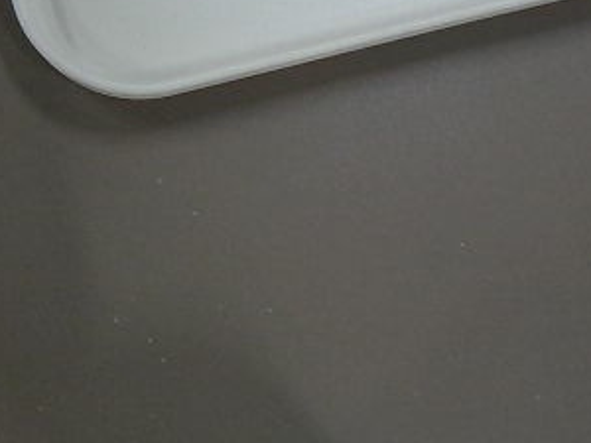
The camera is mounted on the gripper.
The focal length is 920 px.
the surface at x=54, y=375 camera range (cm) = 25.5
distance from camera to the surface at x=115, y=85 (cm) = 26.8
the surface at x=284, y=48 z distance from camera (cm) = 28.7
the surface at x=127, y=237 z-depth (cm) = 26.7
